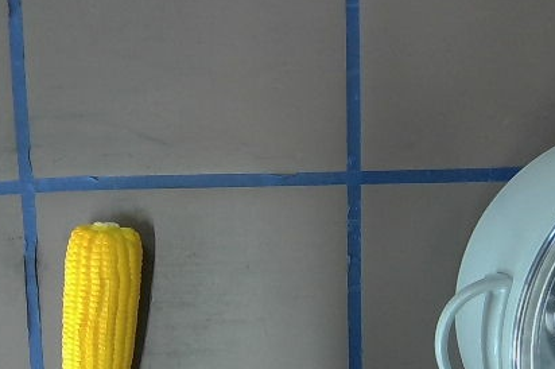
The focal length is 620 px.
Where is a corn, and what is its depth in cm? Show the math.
Pixel: (103, 252)
Opposite edges: (62, 345), (132, 350)
Size in pixels = √((132 − 62)² + (350 − 345)²) = 70 px
Actual size ≈ 4.7 cm
Distance from the camera = focal length × actual size ÷ size in pixels = 620 × 4.7 ÷ 70 = 41.6 cm
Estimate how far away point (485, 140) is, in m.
0.448
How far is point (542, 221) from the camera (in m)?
0.328
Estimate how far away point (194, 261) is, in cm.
46.4
